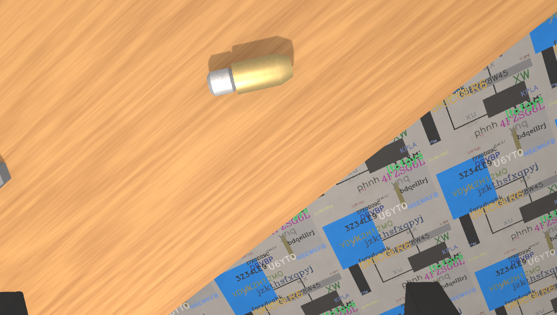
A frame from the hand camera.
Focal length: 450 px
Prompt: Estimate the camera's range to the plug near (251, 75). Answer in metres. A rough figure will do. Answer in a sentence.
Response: The distance from the camera to the plug near (251, 75) is 0.23 metres.

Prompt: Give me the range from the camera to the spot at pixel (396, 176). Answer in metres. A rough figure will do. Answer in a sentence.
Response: Measured from the camera, the spot at pixel (396, 176) is 1.12 metres away.

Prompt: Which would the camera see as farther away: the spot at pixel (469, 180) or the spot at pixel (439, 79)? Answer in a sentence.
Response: Of the spot at pixel (469, 180) and the spot at pixel (439, 79), the one farther from the camera is the spot at pixel (469, 180).

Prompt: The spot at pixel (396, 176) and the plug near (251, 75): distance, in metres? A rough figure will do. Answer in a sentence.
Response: distance from the spot at pixel (396, 176) to the plug near (251, 75) is roughly 0.95 metres

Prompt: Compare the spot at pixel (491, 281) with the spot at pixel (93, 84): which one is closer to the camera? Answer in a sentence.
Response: Of the two, the spot at pixel (491, 281) and the spot at pixel (93, 84), the one nearest the camera is the spot at pixel (93, 84).

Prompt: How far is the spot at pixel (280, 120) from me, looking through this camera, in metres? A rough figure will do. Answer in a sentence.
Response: The camera sees the spot at pixel (280, 120) at a depth of 0.25 metres.

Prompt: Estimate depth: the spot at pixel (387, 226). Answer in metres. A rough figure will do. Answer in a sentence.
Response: The spot at pixel (387, 226) sits 1.16 metres from the camera.

